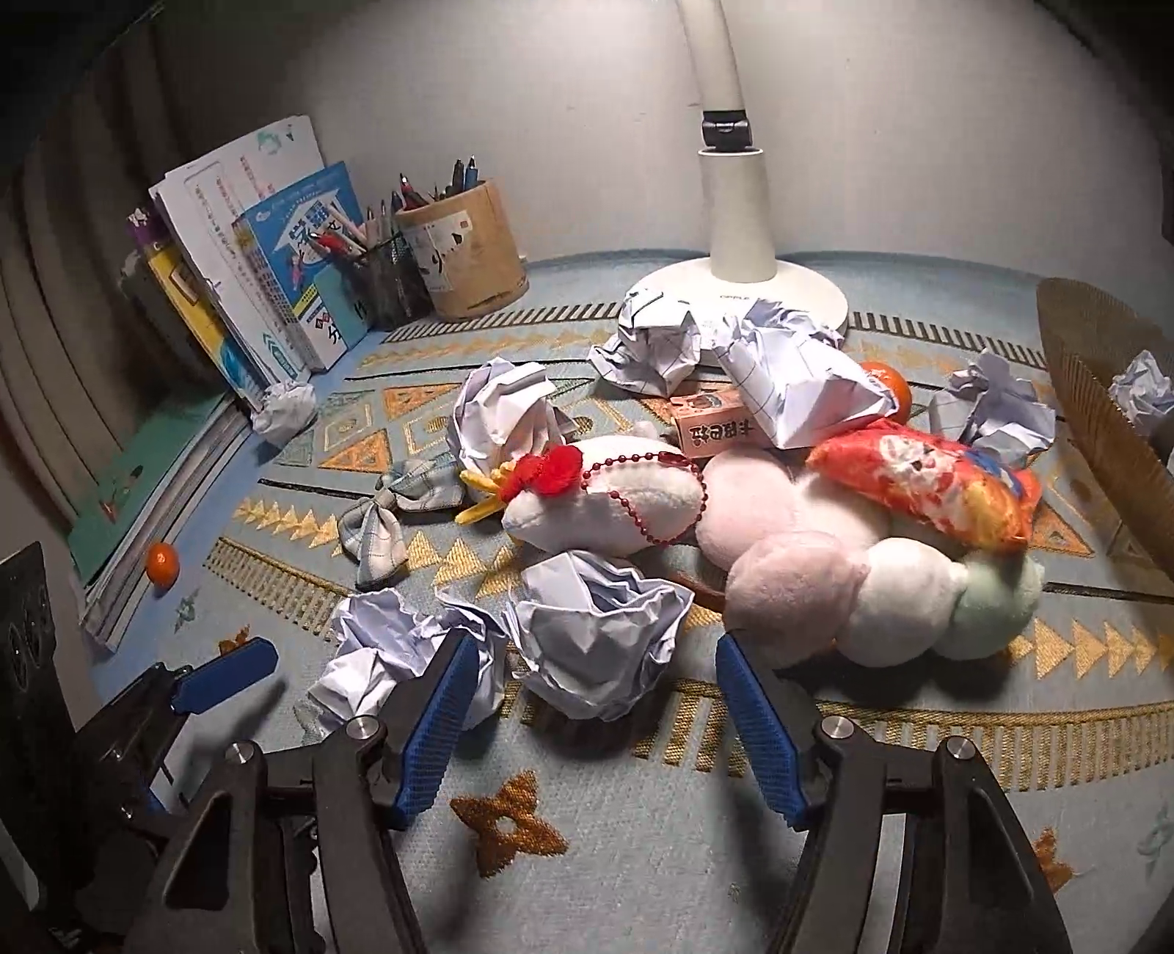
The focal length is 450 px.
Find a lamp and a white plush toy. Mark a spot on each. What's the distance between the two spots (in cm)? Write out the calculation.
Lamp: at (737, 220), depth ≈ 24.9 cm
White plush toy: at (610, 507), depth ≈ 12.5 cm
Gap across the image ≈ 22.3 cm
Depth gap = 24.9 − 12.5 = 12.4 cm
Total distance = √(gap across the image² + depth gap²) = √(22.3² + 12.4²) = 25.5 cm
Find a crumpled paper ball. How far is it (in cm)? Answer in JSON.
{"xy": [599, 646], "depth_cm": 11.1}
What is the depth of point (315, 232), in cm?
34.0
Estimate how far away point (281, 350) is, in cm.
37.2
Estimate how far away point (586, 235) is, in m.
0.372
